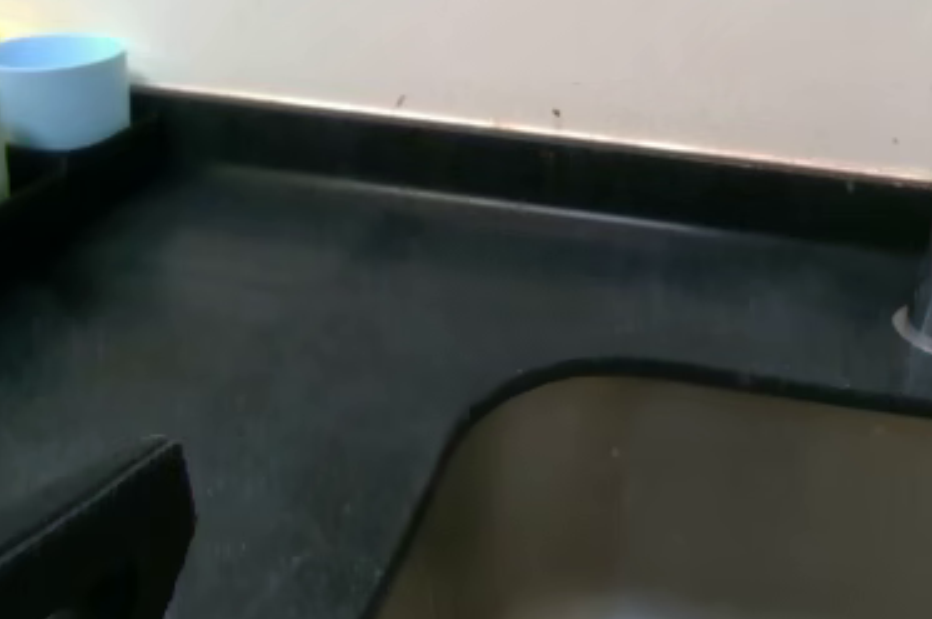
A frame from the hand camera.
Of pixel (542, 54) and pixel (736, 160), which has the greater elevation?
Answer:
It's pixel (542, 54).
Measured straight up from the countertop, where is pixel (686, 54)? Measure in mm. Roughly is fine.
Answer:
It's 98 millimetres up.
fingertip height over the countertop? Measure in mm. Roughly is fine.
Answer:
I'd estimate 163 millimetres.
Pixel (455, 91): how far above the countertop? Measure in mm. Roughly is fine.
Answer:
It's 60 millimetres up.
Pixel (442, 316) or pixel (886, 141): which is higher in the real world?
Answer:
Pixel (886, 141) is higher.
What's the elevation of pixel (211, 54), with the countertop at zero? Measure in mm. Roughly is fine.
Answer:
Its height is 66 millimetres.
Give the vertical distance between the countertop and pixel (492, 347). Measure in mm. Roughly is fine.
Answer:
Its height is 0 millimetres.
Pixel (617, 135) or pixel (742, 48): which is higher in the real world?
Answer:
It's pixel (742, 48).
